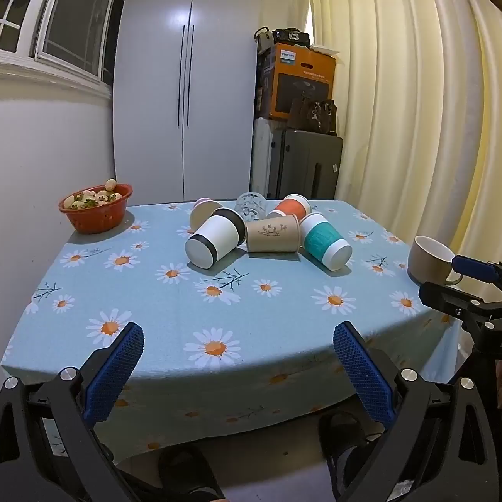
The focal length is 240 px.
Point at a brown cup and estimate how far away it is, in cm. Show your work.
Position in the image: (272, 234)
Edge pixels: (246, 235), (299, 232)
Span in the image = √((299 - 246)² + (235 - 232)²) = 53 px
Actual span ≈ 8.8 cm
Depth = focal length · actual span / span in the image = 240 · 8.8 / 53 = 39.8 cm
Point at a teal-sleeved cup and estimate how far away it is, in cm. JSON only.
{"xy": [321, 239], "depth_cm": 37.8}
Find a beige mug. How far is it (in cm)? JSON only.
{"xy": [431, 258], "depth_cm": 32.0}
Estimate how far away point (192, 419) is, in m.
0.269
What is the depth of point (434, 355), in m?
0.363
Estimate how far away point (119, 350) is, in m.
0.081
